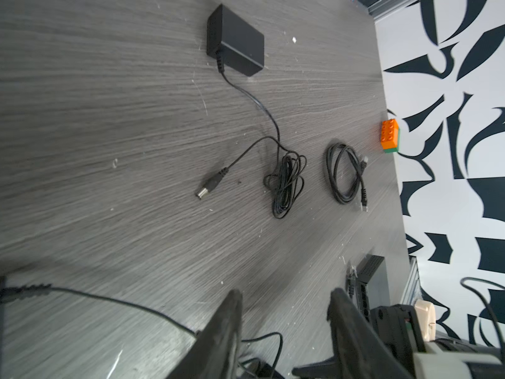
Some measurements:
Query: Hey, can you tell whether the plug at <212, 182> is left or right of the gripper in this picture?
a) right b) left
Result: b)
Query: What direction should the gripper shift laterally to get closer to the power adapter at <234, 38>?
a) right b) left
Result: b)
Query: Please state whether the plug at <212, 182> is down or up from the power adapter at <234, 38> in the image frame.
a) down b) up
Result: a)
